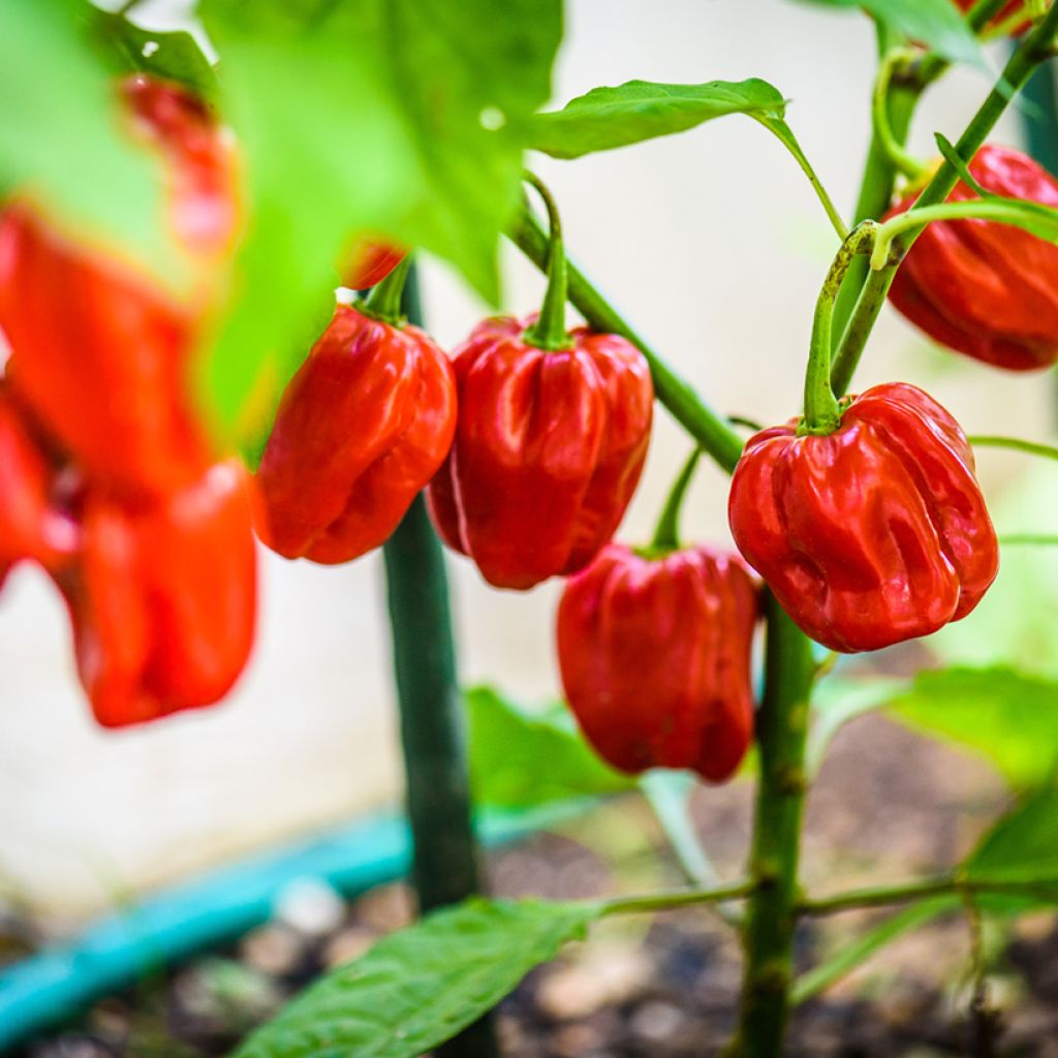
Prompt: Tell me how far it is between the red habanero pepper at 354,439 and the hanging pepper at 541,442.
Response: 0.040 m.

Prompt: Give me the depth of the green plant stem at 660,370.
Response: 0.370 m.

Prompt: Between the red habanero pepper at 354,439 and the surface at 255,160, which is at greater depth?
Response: The red habanero pepper at 354,439.

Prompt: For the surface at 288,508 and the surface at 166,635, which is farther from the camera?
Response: The surface at 288,508.

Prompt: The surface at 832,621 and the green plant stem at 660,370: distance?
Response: 0.068 m.

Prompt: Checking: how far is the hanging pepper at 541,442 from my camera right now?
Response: 0.358 m.

